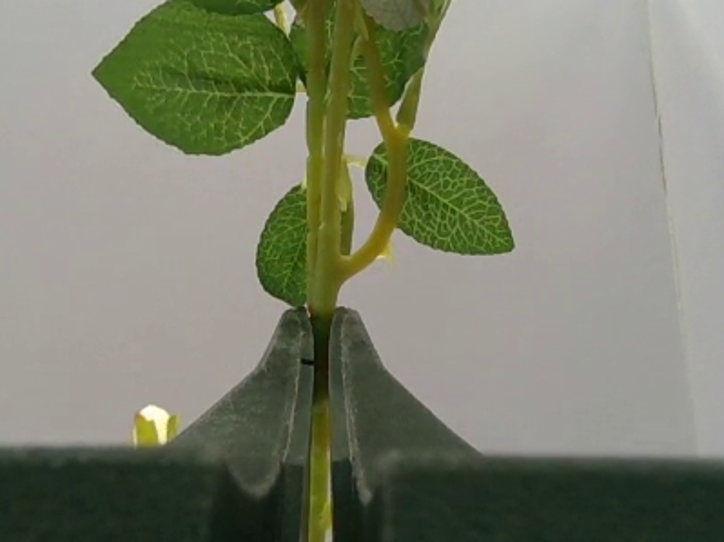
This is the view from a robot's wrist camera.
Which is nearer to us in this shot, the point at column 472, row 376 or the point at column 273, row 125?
Going with the point at column 273, row 125.
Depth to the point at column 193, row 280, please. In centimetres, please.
About 56.5 centimetres.
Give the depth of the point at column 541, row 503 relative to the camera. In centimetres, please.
That's 3.3 centimetres.
